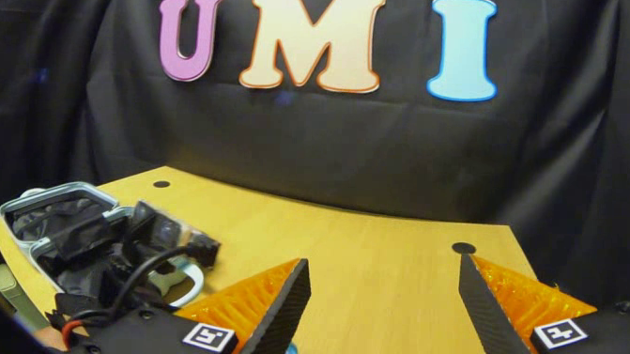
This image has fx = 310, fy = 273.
pixel (619,61) depth from viewpoint (centimeters): 47.0
range to pixel (364,1) (centimeters): 65.3
pixel (364,1)–pixel (446,272) distance (centimeters): 76.5
pixel (568,23) depth value (centimeters): 49.5
pixel (249,71)-to-pixel (145,95) depth gap (centimeters): 12.2
camera depth of pixel (446,272) (centimeters): 54.0
